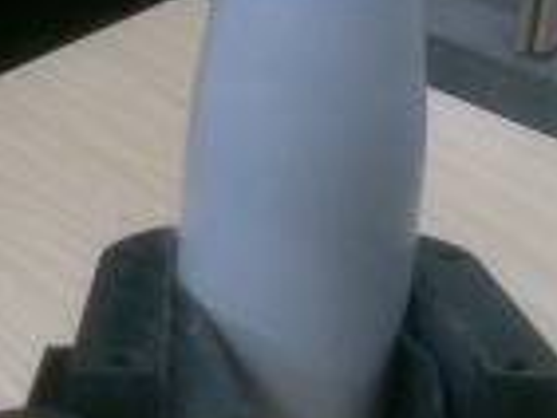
What's the 3D distance point <487, 120> to point <495, 49>?
a) 227.3 centimetres b) 326.1 centimetres c) 158.5 centimetres
c
Is the gap between the camera and point <37, 250> smaller than 80 centimetres?
a) No b) Yes
b
What distance separates point <325, 254> from the camera?
a) 29.4 centimetres b) 8.3 centimetres c) 15.6 centimetres d) 4.4 centimetres
b
the camera and point <487, 120> less than 70 centimetres apart?
a) Yes b) No
a
Who's closer to the camera, point <132, 57> or point <519, 191>?
a) point <519, 191> b) point <132, 57>
a
the depth at point <495, 49>?
a) 131.2 centimetres b) 85.4 centimetres c) 309.3 centimetres d) 201.4 centimetres
d
